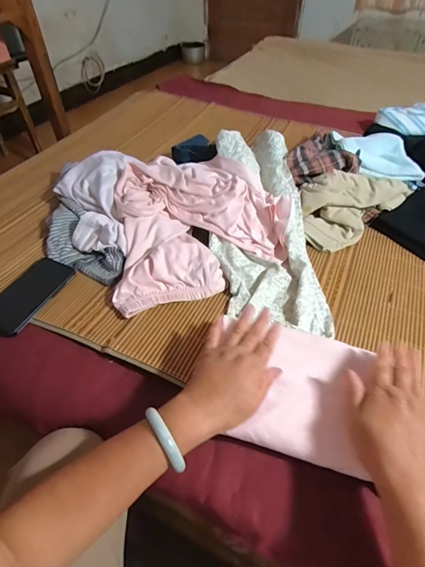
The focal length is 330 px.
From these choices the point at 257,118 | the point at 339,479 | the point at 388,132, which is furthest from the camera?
the point at 257,118

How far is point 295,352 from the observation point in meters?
0.465

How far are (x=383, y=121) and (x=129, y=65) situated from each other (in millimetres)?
1961

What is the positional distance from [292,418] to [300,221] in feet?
1.357

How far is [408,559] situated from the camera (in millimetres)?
292

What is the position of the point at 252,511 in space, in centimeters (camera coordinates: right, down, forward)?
(4.6, 26.7, 39.2)

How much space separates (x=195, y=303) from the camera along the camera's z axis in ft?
1.912

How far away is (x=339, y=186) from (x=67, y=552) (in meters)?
0.739

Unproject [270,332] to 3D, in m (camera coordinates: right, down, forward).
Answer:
(0.080, 0.067, 0.458)

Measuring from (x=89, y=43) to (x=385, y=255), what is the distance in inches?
86.07

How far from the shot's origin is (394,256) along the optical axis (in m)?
0.685

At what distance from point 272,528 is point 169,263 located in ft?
1.343

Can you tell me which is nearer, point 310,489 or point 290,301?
point 310,489

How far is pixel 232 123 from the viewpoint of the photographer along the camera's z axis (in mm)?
1080

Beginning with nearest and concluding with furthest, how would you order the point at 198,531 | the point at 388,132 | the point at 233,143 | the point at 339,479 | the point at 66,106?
the point at 339,479, the point at 198,531, the point at 233,143, the point at 388,132, the point at 66,106

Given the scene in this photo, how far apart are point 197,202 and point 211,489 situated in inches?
20.30

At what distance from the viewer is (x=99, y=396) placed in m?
0.477

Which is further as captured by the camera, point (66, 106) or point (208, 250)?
point (66, 106)

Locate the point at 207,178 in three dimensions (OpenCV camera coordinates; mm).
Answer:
(-11, -225, 713)

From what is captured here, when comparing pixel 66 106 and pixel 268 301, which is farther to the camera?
pixel 66 106

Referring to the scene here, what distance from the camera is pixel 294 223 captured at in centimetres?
68.3

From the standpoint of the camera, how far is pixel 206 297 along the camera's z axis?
58.9cm

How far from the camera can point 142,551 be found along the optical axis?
672mm
